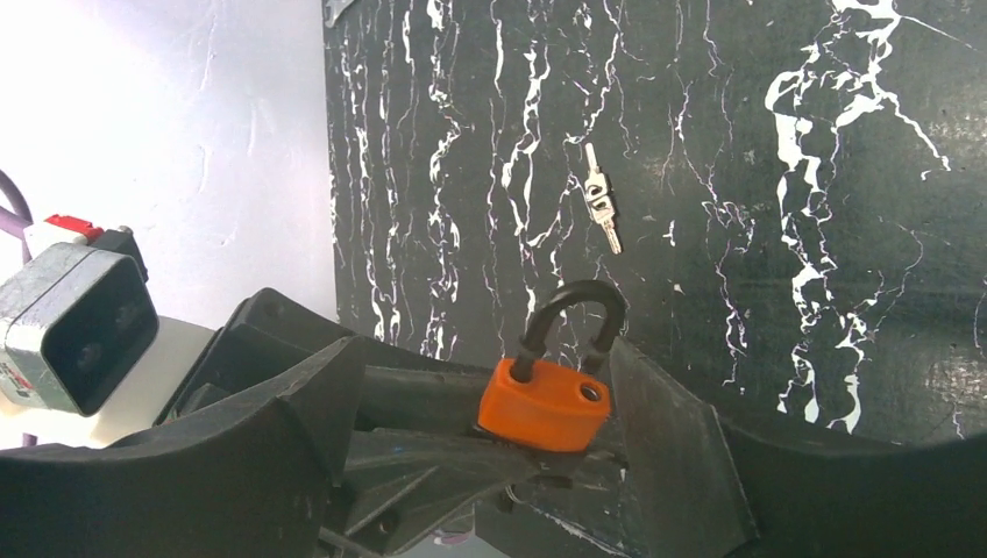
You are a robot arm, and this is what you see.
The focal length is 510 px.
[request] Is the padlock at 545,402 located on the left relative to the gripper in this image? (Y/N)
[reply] N.
